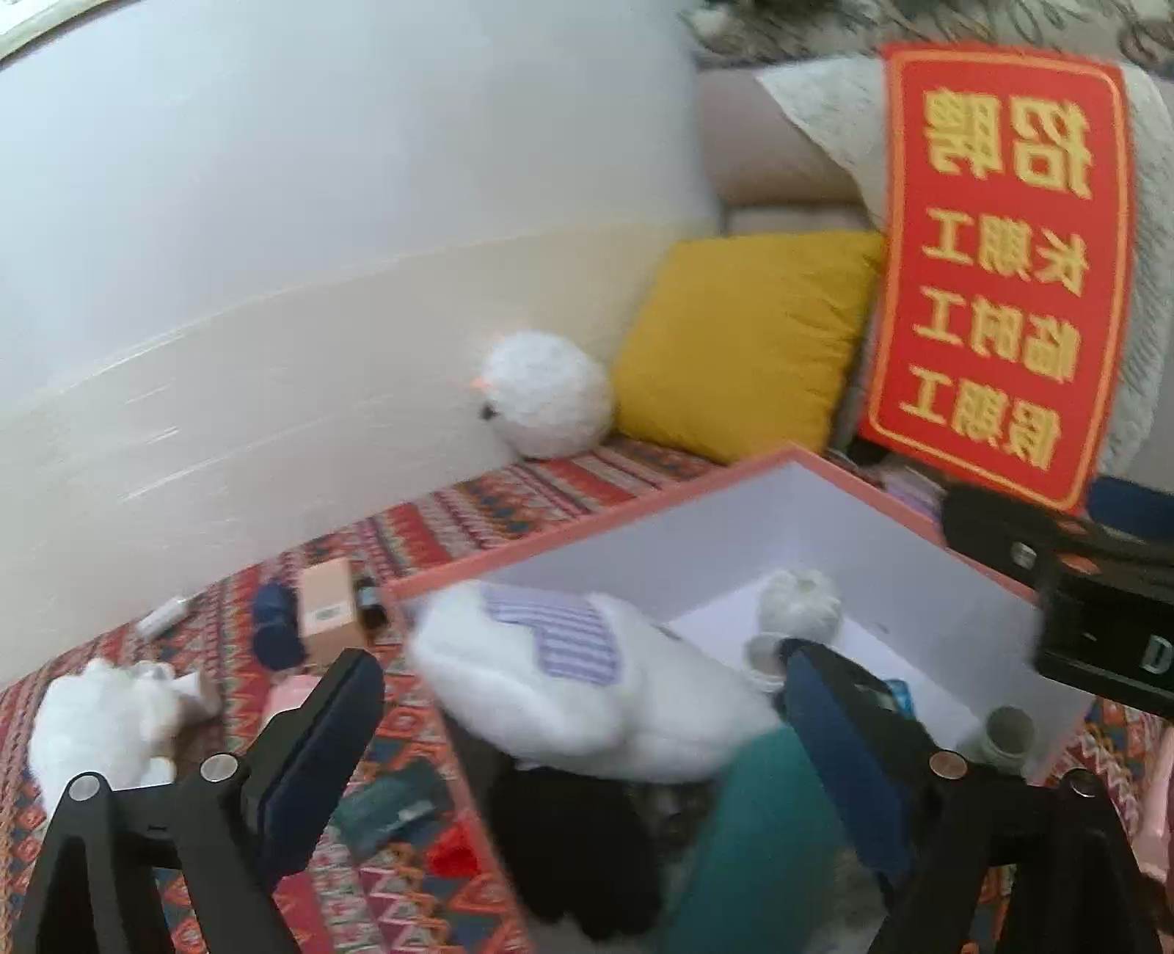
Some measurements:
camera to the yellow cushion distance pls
approx. 25.7 inches
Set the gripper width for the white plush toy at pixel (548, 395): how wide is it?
approx. 6.5 inches
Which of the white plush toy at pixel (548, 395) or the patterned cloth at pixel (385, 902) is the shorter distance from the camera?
the patterned cloth
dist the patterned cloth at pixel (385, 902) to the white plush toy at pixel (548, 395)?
approx. 23.0 inches
